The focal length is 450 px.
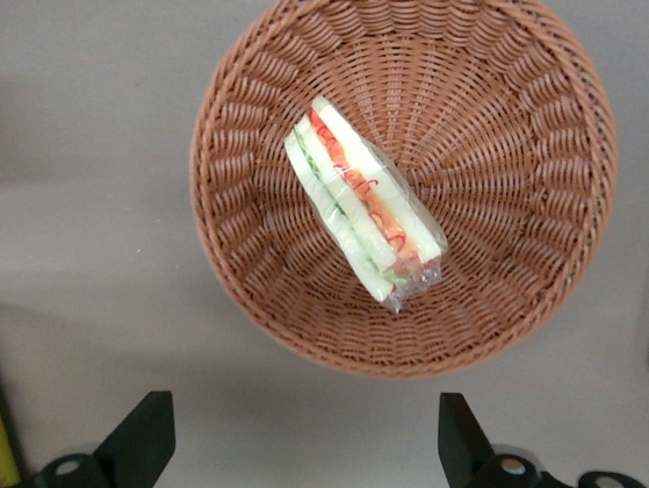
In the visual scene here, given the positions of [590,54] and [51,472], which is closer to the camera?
[51,472]

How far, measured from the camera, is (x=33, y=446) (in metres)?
0.490

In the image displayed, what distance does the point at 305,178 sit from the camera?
305 mm

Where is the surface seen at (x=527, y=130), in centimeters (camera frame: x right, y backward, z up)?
(15.0, -32.6, 8.3)

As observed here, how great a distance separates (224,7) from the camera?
337 mm

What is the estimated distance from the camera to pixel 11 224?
1.347 ft

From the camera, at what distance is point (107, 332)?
436 millimetres

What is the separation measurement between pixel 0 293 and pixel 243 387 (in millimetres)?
244

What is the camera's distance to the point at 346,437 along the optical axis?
0.445 metres

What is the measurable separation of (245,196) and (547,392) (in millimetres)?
325

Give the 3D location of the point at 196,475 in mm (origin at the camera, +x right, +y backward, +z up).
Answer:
(-137, -480, -248)

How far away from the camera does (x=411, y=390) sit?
421 millimetres

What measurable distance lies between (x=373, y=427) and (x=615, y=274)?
0.261 m

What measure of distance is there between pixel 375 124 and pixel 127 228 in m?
0.232

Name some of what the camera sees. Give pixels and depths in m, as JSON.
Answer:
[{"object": "basket", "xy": [259, 260], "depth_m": 0.367}]

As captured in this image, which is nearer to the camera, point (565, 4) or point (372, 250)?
point (372, 250)

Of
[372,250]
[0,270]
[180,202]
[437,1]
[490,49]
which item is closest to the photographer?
[372,250]

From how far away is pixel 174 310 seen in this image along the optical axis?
420 millimetres
